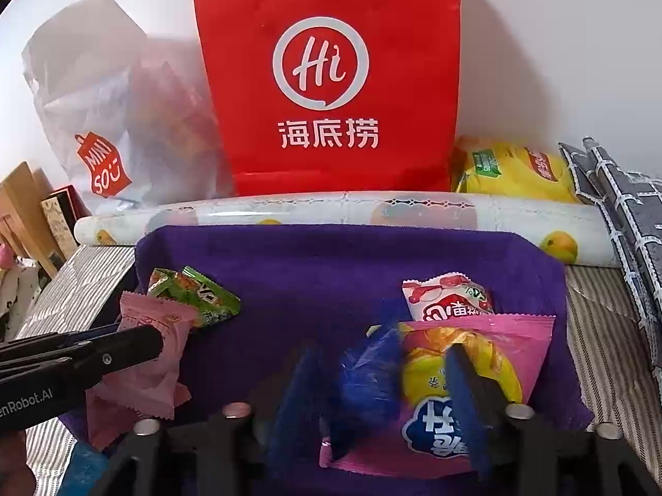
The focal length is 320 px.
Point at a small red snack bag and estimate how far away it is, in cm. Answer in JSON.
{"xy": [444, 296], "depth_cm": 20.5}
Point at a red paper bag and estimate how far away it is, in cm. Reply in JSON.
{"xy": [330, 41], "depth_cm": 19.9}
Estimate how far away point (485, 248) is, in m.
0.231
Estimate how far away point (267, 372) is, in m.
0.188
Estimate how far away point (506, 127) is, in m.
0.333
